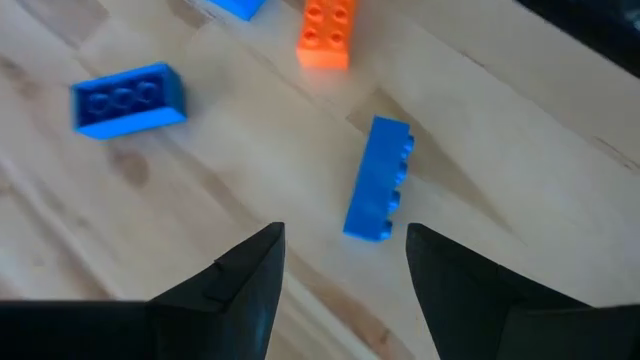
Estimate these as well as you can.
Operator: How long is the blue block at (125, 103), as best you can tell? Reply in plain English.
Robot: Along its longest axis, the blue block at (125, 103) measures 0.069 m.
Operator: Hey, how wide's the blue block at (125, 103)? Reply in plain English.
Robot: A gripper closing on the blue block at (125, 103) needs an opening of about 0.037 m.
